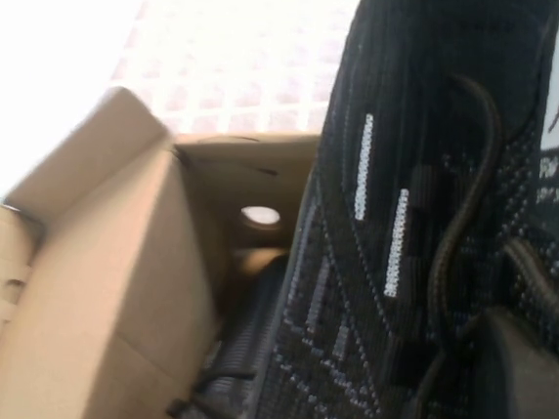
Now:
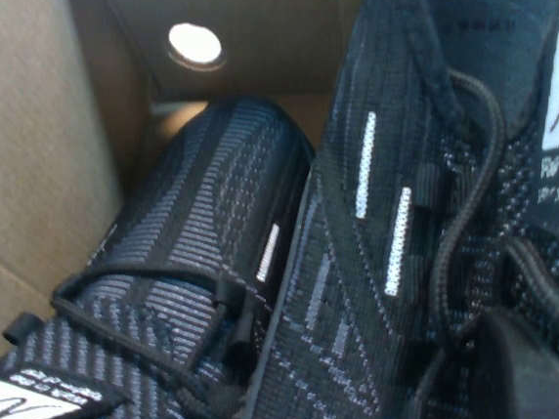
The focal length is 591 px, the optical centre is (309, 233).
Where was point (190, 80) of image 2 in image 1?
[258, 233]
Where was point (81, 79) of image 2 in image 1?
[195, 250]
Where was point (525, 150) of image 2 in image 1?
moved
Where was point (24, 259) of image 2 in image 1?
[170, 365]
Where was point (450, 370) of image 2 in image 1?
moved
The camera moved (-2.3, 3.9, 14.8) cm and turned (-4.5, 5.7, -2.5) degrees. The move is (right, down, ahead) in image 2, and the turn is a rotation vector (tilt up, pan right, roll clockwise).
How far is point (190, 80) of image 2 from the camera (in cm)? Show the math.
Match in image 1: (258, 233)
Lens distortion: small
Corrected for the turn = (258, 233) rotated by (4.5, -5.7, 2.5) degrees = (199, 183)
Parallax in y = 183 − 80 = 103 px
Pixels from centre = 183 − 233 = -50 px
Depth = (focal length × move down − pixels from centre × move ahead) ÷ parallax = (591 × 3.9 − (-50) × 14.8) ÷ 103 = (2304.9 − (-740)) ÷ 103 = 3044.9 ÷ 103 = 29.6 cm
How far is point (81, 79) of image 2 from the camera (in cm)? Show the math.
Match in image 1: (195, 250)
Lens distortion: small
Corrected for the turn = (195, 250) rotated by (4.5, -5.7, 2.5) degrees = (133, 197)
Parallax in y = 197 − 79 = 118 px
Pixels from centre = 197 − 233 = -36 px
Depth = (focal length × move down − pixels from centre × move ahead) ÷ parallax = (591 × 3.9 − (-36) × 14.8) ÷ 118 = (2304.9 − (-532.8)) ÷ 118 = 2837.7 ÷ 118 = 24.0 cm
